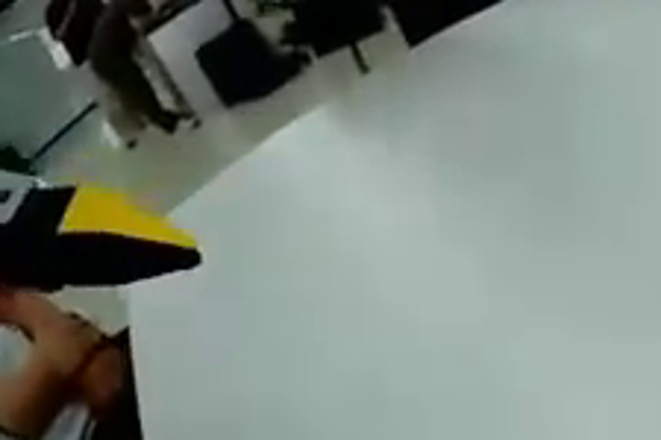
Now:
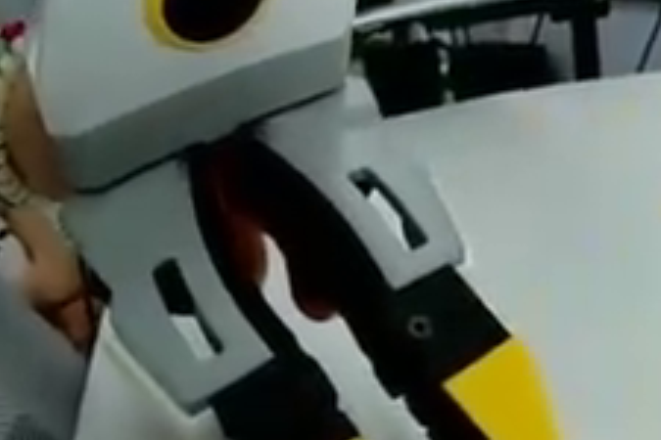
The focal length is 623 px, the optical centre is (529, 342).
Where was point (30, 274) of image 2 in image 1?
[35, 356]
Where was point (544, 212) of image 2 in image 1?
[579, 166]
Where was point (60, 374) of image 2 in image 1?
out of view
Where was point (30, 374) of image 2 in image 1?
out of view
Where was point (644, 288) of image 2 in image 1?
out of view
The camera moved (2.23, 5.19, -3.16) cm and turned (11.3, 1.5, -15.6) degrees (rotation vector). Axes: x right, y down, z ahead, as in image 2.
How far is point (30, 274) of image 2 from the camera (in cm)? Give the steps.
Same point in image 1: (35, 356)
Lens distortion: too large to triangulate
Depth by eye: about 66.0 cm
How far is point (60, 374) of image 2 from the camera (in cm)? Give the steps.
Same point in image 1: out of view, so can't triangulate
Depth by eye: about 24.6 cm
